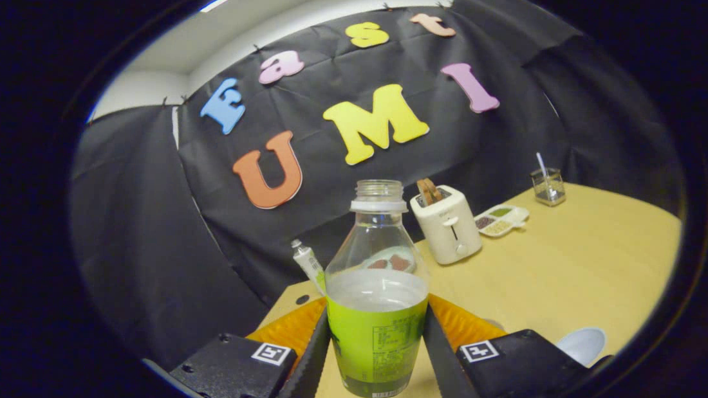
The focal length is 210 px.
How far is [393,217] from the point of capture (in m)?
0.111

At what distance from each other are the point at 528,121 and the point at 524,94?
18.2 cm

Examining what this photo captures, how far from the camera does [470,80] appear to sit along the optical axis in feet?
2.134

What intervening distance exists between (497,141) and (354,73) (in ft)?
2.266

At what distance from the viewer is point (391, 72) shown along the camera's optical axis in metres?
0.722

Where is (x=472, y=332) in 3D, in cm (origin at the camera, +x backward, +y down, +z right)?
(-6.9, 7.6, 5.7)

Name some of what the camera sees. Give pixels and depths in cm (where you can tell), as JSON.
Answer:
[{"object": "bottle", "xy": [377, 312], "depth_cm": 8.6}, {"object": "table", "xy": [571, 274]}, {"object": "cup", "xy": [581, 344]}, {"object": "glass jar", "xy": [548, 186]}, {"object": "divided tray", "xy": [502, 220], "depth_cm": 50.5}, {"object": "toaster", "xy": [446, 226], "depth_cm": 41.8}]

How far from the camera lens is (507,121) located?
647 mm

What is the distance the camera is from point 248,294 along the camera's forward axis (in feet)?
2.506

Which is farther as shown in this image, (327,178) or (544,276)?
(327,178)

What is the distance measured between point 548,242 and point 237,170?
1.130 metres

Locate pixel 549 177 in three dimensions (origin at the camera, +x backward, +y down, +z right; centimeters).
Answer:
(-41.8, -9.4, 59.1)

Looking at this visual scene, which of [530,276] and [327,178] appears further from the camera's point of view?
[327,178]

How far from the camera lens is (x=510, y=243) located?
1.326 ft

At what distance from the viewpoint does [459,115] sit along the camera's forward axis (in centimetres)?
68.3

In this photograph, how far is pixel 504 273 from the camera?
0.316m

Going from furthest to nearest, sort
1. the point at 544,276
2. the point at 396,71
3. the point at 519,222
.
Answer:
the point at 396,71, the point at 519,222, the point at 544,276

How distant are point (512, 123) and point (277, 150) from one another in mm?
1019
